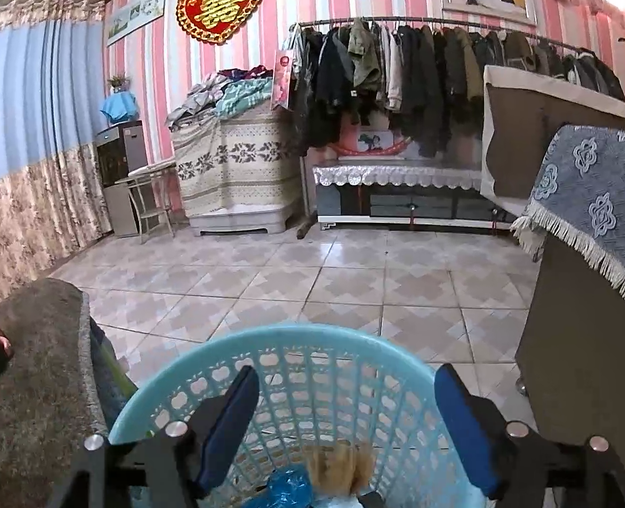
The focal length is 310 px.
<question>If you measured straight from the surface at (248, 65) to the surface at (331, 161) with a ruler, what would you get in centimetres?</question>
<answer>From the surface at (248, 65) to the surface at (331, 161) it is 104 centimetres.</answer>
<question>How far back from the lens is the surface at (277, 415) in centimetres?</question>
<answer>The surface at (277, 415) lies at roughly 29 centimetres from the camera.</answer>
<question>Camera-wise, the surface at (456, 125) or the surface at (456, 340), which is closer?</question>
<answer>Of the surface at (456, 125) and the surface at (456, 340), the one in front from the camera's view is the surface at (456, 340).</answer>
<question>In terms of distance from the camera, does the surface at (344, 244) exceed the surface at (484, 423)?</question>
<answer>yes</answer>
